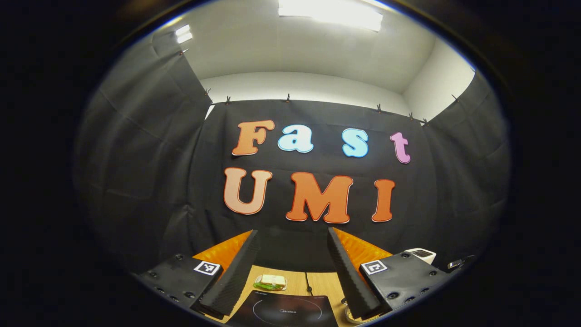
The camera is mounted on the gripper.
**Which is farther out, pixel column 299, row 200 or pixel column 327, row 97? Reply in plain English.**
Pixel column 327, row 97.

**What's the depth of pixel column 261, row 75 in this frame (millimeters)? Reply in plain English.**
2219 mm.

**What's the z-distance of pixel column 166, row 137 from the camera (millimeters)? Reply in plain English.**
633 mm from the camera.

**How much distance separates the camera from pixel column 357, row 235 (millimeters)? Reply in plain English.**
Approximately 641 mm.

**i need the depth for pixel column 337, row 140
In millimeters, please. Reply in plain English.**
Around 865 mm.

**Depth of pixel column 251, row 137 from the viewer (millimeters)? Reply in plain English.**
It's about 937 mm away.

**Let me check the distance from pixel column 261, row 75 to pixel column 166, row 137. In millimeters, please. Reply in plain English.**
Close to 2346 mm.

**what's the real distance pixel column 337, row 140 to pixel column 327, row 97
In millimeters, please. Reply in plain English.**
Roughly 1622 mm in a straight line.

